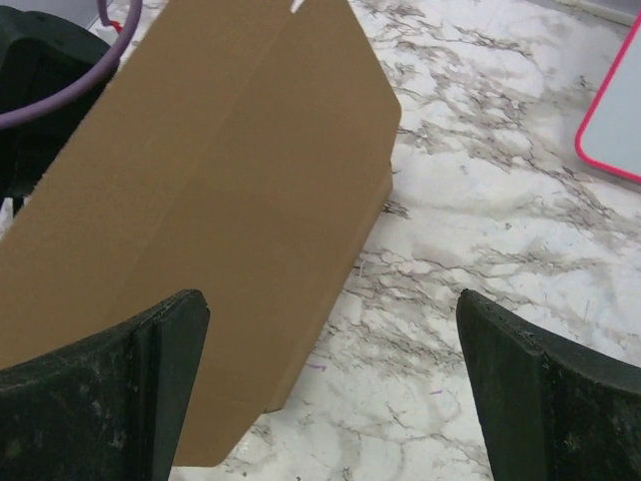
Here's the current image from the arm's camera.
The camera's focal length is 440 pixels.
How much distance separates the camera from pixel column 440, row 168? About 48.0 cm.
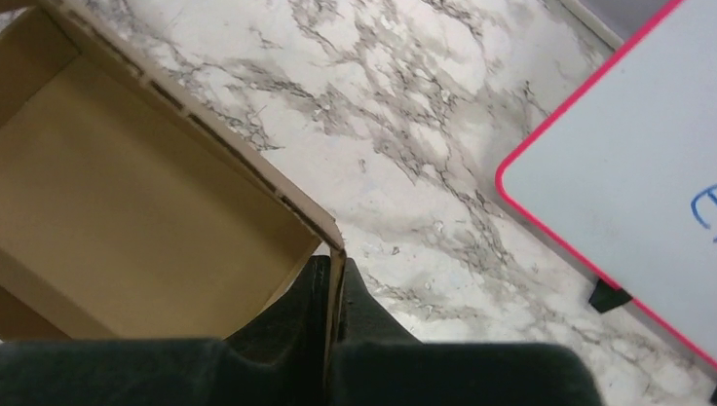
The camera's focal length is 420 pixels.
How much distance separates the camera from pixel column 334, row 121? About 37.4 cm.
